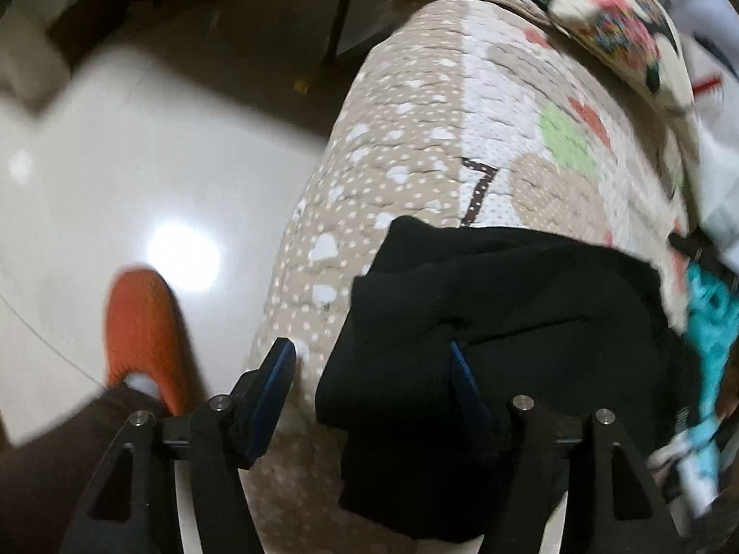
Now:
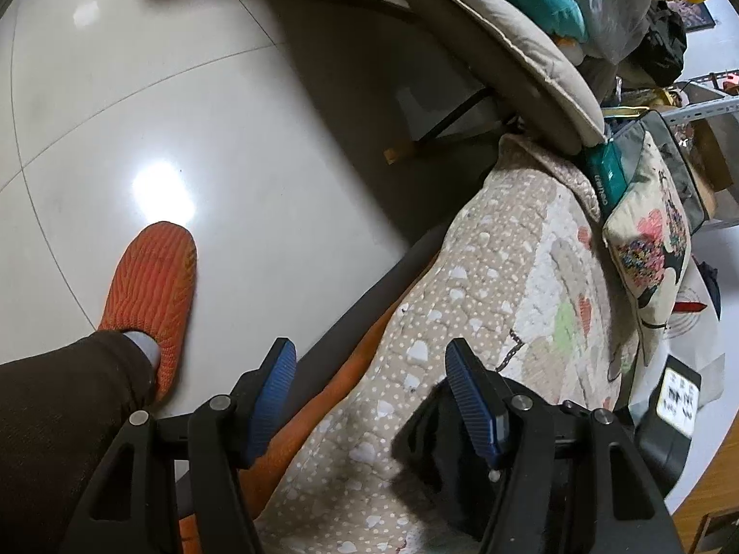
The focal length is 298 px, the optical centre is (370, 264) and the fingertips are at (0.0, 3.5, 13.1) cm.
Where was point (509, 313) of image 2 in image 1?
[448, 139]
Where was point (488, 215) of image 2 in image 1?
[385, 61]
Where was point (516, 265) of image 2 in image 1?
[437, 85]
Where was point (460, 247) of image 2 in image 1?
[357, 107]
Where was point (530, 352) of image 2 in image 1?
[517, 178]
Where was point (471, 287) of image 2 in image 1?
[377, 136]
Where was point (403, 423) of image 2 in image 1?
[326, 362]
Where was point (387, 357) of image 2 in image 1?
[285, 277]
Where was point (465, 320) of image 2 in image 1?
[379, 178]
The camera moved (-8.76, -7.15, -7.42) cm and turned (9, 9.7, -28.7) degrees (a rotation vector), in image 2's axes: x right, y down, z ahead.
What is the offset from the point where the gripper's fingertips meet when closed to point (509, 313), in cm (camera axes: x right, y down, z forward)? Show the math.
In image 1: (448, 139)
Lens distortion: too large to triangulate
Depth ~ 25.9 cm
Right of the camera ~ 13.2 cm
Down from the camera ~ 4.6 cm
Offset = (right, down, depth) - fingertips = (13.2, 4.6, 25.9) - (0.0, 3.5, 13.1) = (13.2, 1.1, 12.8) cm
Between the fingers? no
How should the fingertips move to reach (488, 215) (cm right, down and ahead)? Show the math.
In image 1: (385, 61)
Lens distortion: too large to triangulate
Depth ~ 33.2 cm
Right of the camera ~ 14.0 cm
Down from the camera ~ -5.8 cm
Offset = (right, down, depth) - fingertips = (14.0, -5.8, 33.2) - (0.0, 3.5, 13.1) = (14.0, -9.3, 20.1) cm
Between the fingers? no
